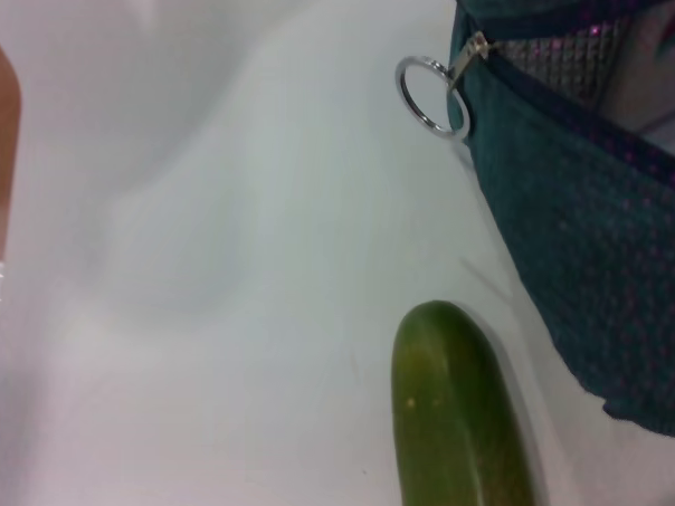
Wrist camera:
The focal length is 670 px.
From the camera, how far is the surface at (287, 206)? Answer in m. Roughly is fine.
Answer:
0.27m
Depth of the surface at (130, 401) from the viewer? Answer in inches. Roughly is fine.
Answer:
10in
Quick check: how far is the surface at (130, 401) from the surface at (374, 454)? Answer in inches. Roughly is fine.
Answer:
4in
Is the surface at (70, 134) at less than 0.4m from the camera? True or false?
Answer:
true
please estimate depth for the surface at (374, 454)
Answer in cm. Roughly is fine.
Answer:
24cm
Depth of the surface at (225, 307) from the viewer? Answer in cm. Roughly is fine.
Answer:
26cm
